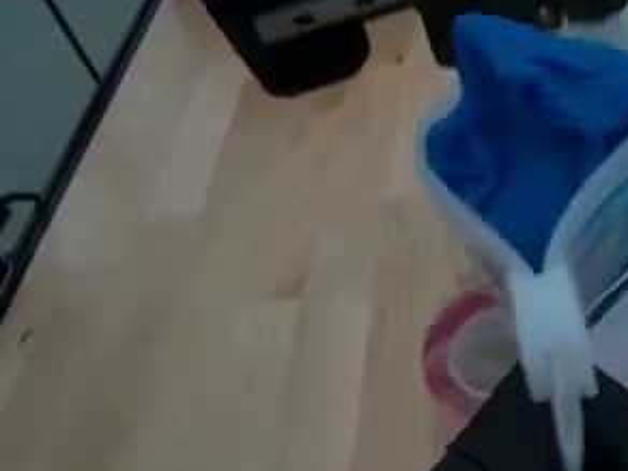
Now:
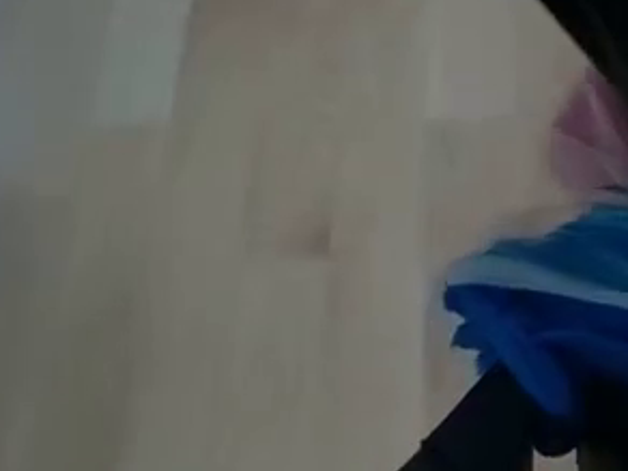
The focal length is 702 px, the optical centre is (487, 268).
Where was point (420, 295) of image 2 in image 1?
[365, 325]
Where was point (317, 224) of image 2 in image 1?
[295, 278]
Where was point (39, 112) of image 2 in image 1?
[108, 211]
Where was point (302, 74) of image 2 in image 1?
[300, 175]
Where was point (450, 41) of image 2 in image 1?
[412, 147]
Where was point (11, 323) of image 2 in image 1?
[58, 356]
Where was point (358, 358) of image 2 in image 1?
[311, 372]
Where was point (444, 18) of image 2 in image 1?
[409, 132]
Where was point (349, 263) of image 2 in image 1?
[315, 304]
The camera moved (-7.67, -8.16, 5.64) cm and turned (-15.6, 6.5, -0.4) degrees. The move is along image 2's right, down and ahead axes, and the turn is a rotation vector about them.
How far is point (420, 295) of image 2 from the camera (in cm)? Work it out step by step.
Same point in image 1: (365, 325)
Lens distortion: small
Corrected for the turn = (365, 325) rotated by (15.6, -6.5, 0.4) degrees = (278, 130)
Parallax in y = 130 − 295 = -165 px
Pixels from centre = 130 − 268 = -138 px
Depth = (focal length × move down − pixels from centre × move ahead) / parallax = (702 × (-8.16) − (-138) × 5.64) / (-165) = (-5728.32 − (-778.32)) / (-165) = -4950 / (-165) = 30.0 cm
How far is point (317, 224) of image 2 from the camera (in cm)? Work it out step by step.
Same point in image 1: (295, 278)
Lens distortion: small
Corrected for the turn = (295, 278) rotated by (15.6, -6.5, 0.4) degrees = (198, 77)
Parallax in y = 77 − 224 = -147 px
Pixels from centre = 77 − 268 = -191 px
Depth = (focal length × move down − pixels from centre × move ahead) / parallax = (702 × (-8.16) − (-191) × 5.64) / (-147) = (-5728.32 − (-1077.24)) / (-147) = -4651.08 / (-147) = 31.6 cm
